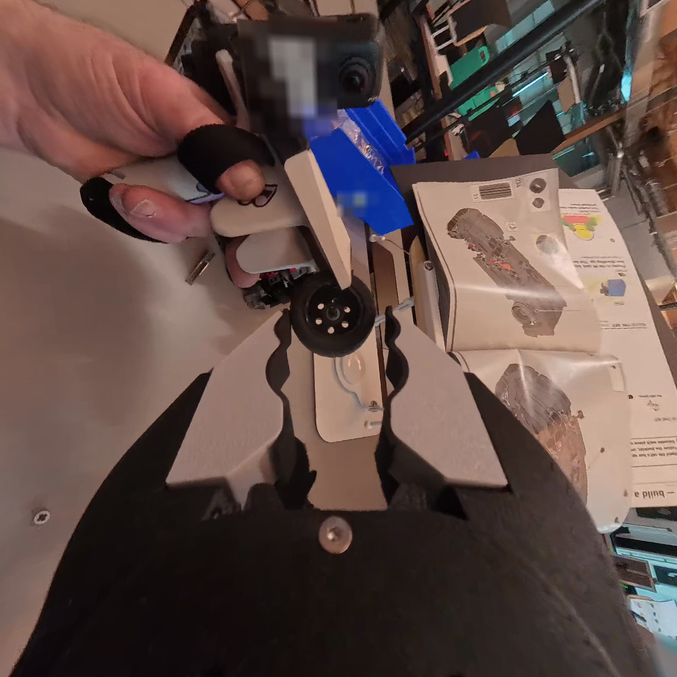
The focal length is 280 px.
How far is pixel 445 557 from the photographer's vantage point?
0.153 ft

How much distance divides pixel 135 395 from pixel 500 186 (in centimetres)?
50.6

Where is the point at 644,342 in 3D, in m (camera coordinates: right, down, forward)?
(0.385, 0.006, 0.357)

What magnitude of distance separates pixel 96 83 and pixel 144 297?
17.2cm

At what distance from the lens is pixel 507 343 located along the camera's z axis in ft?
1.07

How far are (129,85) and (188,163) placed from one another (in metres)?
0.04

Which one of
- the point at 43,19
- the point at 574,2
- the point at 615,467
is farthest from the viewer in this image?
the point at 574,2

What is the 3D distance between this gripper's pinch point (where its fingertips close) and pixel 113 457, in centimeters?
22.1

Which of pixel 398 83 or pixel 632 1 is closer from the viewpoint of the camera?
pixel 398 83

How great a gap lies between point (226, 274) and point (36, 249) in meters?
0.15

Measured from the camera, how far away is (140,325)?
258 millimetres

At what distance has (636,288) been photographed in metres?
0.38

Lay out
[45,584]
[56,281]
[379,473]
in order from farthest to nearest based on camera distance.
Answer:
[379,473] → [56,281] → [45,584]

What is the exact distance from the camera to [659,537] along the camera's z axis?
4220 millimetres

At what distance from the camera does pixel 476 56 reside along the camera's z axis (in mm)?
2414

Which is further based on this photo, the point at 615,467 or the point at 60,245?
the point at 615,467

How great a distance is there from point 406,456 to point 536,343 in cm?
33.7

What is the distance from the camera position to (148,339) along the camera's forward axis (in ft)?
0.85

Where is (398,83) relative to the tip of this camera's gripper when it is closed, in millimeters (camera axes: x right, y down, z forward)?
(564, -2383, 2517)

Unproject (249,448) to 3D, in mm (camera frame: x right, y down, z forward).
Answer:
(-21, 26, 68)

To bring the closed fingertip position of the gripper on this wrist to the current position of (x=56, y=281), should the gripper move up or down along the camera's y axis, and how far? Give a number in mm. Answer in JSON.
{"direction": "up", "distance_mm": 30}

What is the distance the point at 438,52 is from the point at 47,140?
129.44 inches

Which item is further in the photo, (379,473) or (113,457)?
(379,473)

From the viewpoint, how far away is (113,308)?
0.24 meters

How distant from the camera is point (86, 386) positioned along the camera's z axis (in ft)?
0.73

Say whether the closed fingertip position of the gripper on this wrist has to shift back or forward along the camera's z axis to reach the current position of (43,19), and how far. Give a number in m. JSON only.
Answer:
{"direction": "back", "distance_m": 0.025}

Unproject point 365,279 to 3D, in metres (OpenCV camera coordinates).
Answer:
(0.054, -0.121, 0.578)
